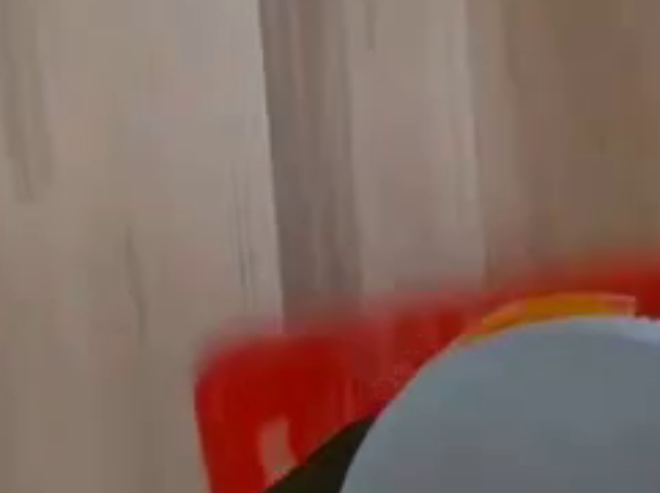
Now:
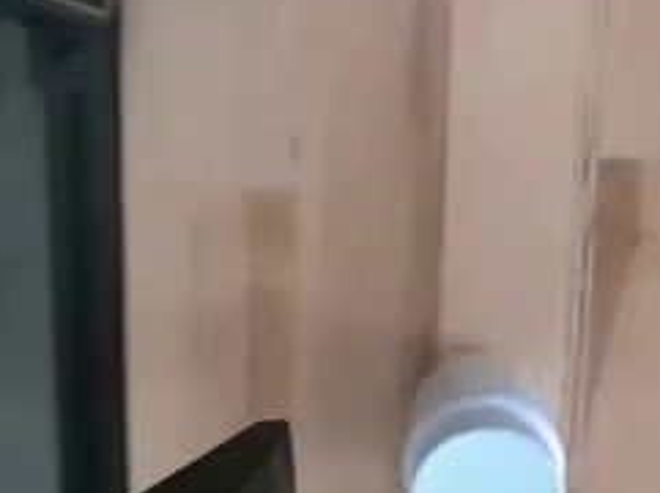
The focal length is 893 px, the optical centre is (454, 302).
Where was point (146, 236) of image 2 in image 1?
out of view
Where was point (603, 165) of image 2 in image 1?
out of view
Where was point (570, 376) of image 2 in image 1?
out of view
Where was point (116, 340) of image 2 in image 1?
out of view
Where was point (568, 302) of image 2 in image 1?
out of view
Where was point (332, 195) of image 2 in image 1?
out of view
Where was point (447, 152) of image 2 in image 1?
out of view
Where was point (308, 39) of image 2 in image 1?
out of view
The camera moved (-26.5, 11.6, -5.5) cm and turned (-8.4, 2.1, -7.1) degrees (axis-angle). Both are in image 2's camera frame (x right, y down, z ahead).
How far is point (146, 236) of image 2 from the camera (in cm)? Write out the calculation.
Match in image 1: out of view, so can't triangulate
Estimated depth ≈ 26.3 cm
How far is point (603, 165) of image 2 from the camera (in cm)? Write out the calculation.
Match in image 1: out of view, so can't triangulate
Estimated depth ≈ 26.0 cm
